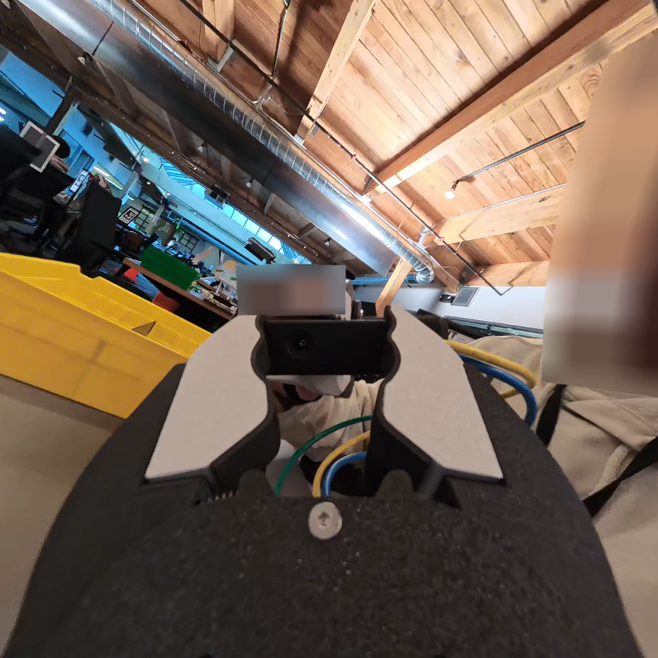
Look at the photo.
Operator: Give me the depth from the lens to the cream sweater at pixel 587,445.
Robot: 0.273 metres.
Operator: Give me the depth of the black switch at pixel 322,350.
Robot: 0.118 metres.
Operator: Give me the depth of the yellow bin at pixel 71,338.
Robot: 0.298 metres.
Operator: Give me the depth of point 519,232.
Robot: 3.675 metres.
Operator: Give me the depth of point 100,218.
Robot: 1.790 metres.
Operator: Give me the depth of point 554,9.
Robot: 1.782 metres.
